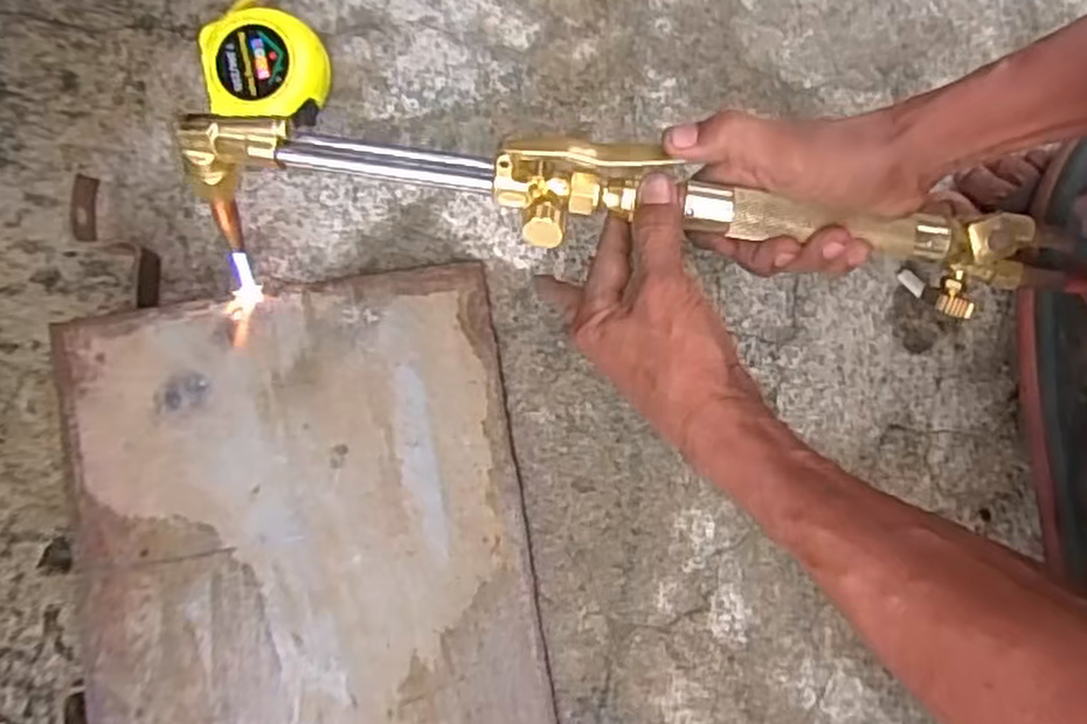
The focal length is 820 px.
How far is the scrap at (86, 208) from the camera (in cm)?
51.8
